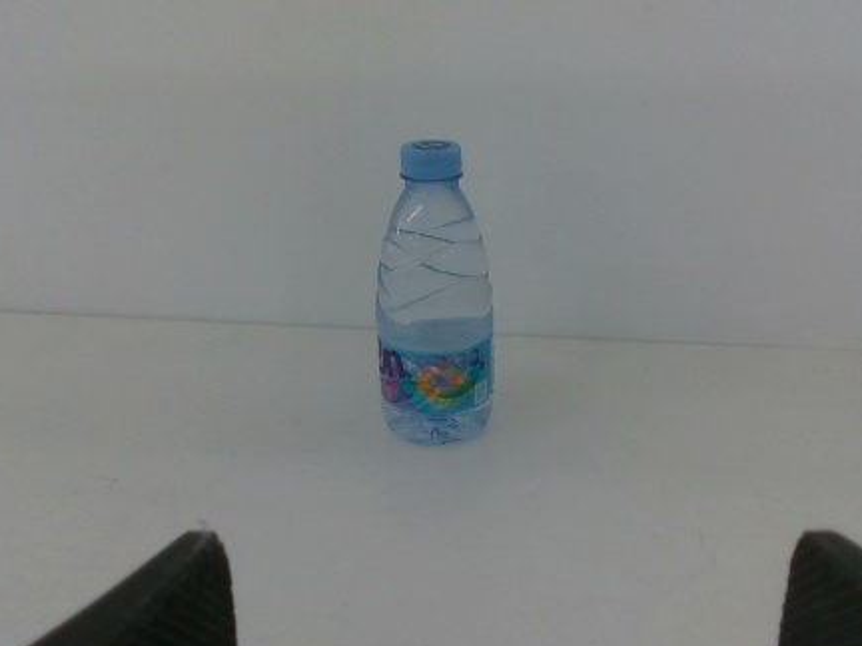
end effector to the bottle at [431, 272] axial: 35 centimetres
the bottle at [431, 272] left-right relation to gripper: left
